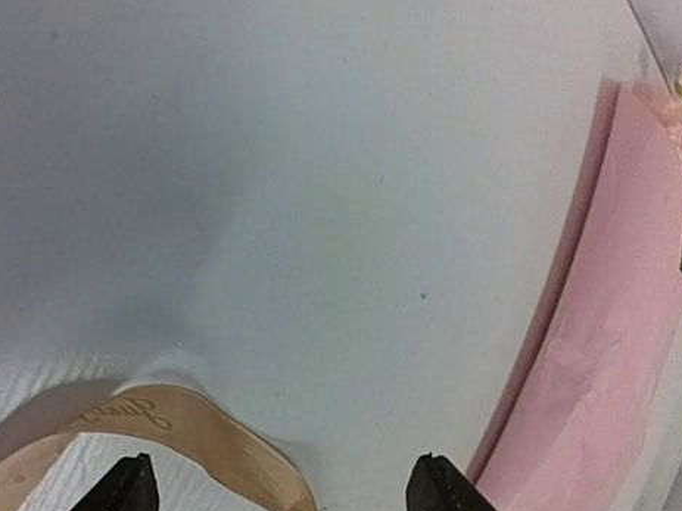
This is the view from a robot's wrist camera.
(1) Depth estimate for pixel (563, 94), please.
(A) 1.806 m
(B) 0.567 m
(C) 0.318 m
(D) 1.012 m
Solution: C
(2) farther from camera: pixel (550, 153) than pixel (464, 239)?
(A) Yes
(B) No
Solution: A
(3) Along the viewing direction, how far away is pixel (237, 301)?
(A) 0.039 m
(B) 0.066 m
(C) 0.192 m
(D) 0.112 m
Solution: C
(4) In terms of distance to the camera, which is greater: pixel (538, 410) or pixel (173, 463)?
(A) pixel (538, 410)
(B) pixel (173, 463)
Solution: A
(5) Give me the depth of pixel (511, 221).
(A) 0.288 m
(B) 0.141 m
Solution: A
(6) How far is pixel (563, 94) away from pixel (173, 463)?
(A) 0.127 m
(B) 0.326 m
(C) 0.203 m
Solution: B
